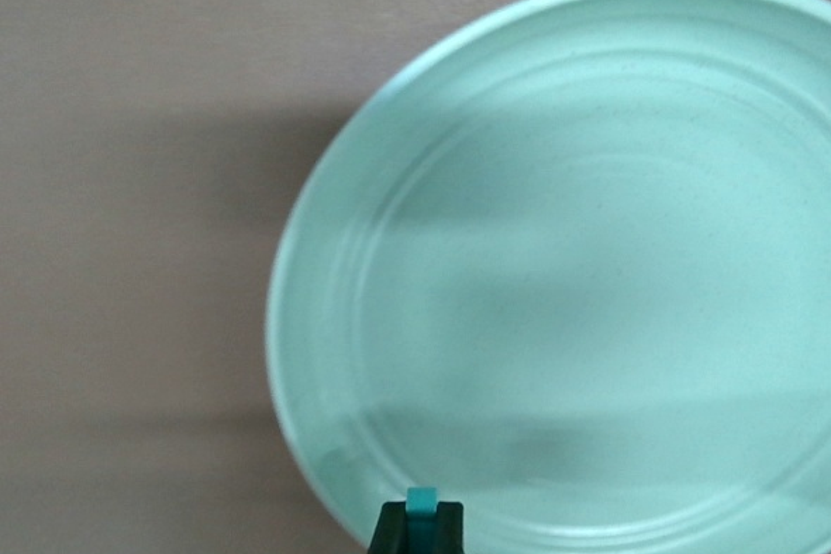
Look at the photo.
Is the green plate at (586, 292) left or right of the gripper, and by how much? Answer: right: 5.0 centimetres
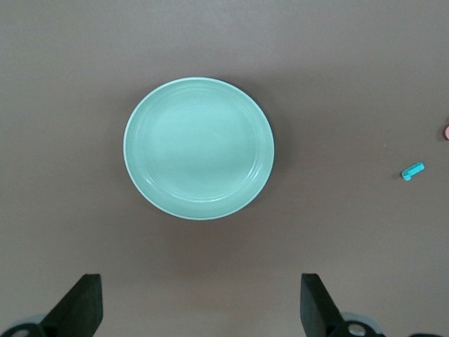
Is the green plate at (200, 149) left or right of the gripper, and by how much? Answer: left: 2.2 centimetres
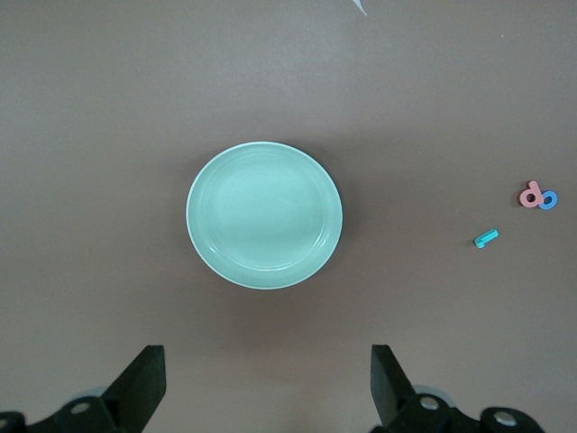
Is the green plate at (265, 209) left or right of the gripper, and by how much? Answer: left: 2.4 centimetres
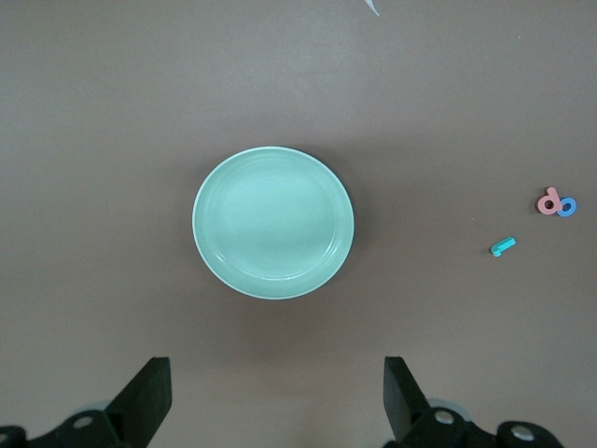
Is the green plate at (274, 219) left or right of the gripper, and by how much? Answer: left: 2.4 centimetres
